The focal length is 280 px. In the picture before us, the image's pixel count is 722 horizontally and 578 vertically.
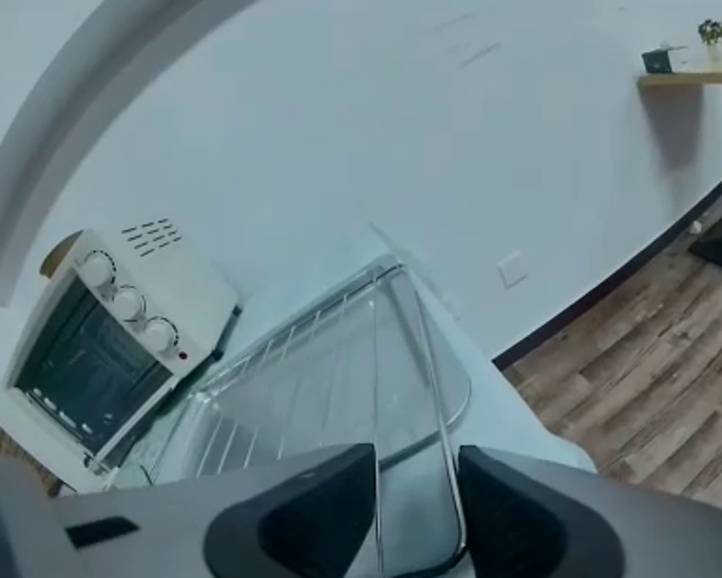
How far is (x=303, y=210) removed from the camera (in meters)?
0.65

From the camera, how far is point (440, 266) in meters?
0.71

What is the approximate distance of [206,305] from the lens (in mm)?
507

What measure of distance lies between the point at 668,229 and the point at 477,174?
86.6 cm

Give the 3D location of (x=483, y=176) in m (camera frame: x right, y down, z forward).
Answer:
(0.294, -0.285, 0.634)

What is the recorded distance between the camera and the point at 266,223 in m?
0.66

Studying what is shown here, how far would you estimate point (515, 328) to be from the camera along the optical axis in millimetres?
800

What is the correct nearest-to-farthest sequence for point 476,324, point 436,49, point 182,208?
point 436,49
point 182,208
point 476,324

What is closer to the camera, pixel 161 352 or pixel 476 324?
pixel 161 352

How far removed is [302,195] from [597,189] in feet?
2.74

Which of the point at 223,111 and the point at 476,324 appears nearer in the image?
the point at 223,111

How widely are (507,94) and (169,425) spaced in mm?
929

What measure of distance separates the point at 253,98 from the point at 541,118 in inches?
27.20

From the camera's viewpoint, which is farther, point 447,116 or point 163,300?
point 447,116

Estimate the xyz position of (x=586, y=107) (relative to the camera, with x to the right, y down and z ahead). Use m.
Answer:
(0.592, -0.525, 0.556)

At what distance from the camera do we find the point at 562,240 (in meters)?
0.70

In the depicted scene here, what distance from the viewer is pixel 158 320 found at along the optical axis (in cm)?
36.3

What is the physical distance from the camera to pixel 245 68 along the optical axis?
0.53 metres

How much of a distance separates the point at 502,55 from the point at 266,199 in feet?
2.16

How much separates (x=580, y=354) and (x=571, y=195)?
1.653 feet

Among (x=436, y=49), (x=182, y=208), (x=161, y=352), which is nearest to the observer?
(x=161, y=352)

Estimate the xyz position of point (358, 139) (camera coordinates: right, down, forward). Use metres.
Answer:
(-0.015, -0.333, 0.601)

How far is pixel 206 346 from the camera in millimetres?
413
